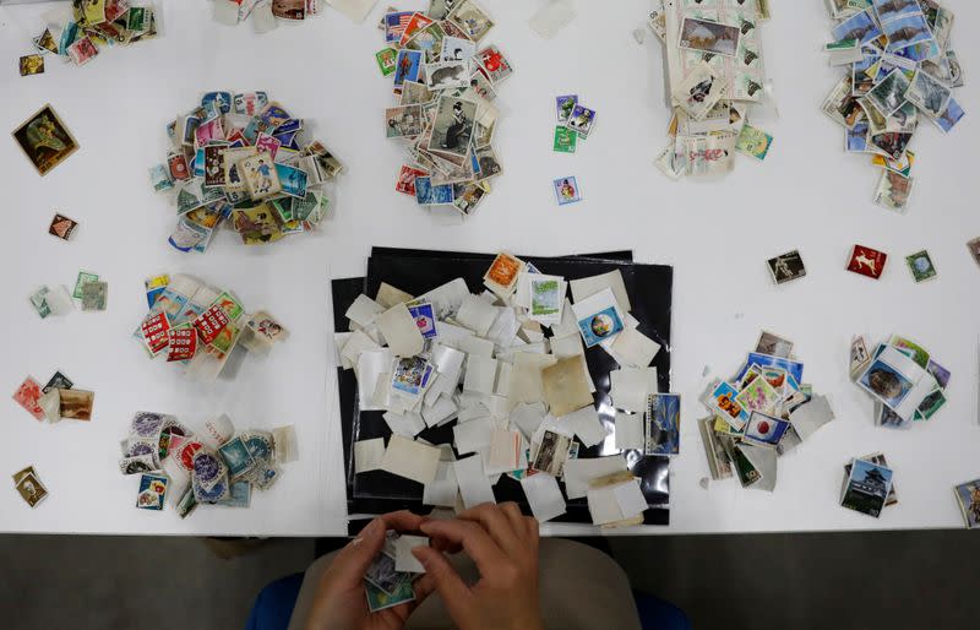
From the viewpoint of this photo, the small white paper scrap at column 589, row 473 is 56.5 cm away.
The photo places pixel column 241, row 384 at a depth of 58.5 cm.
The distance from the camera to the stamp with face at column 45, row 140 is 60.3 cm.
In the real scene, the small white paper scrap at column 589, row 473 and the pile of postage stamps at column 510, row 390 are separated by 9.1 cm, point to point.
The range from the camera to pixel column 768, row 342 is 57.4 cm.
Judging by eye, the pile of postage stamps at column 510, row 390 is 56.8 cm from the camera.
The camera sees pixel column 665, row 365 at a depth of 57.4 cm.
